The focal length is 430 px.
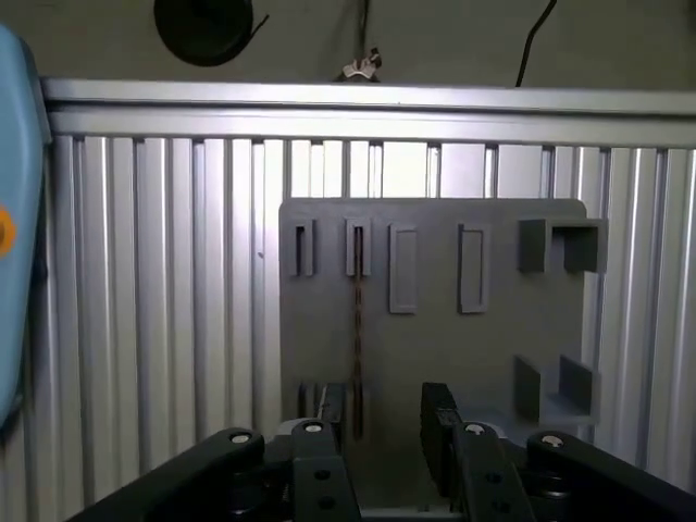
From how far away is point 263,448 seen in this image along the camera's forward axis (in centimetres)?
10.9

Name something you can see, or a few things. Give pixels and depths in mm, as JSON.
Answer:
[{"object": "grey fixture plate", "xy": [457, 348], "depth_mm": 291}]

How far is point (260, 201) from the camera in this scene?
289mm

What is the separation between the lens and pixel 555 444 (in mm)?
108

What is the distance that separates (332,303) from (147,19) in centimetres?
108.4

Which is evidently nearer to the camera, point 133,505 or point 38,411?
point 133,505

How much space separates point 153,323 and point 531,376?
0.252 meters

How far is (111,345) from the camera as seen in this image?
0.960 ft

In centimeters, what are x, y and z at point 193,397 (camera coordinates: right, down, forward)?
(-10.8, 9.1, 29.5)

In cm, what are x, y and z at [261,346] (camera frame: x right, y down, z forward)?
(-6.0, 5.6, 29.6)

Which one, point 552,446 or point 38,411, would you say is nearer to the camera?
point 552,446

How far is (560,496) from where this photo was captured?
0.105 m

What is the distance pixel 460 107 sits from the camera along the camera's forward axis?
0.287 meters

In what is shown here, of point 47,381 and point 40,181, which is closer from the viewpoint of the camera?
point 40,181

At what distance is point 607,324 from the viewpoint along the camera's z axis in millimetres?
300

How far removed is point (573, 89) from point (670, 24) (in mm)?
1098

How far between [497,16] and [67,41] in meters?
1.052

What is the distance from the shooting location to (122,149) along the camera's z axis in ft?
0.927
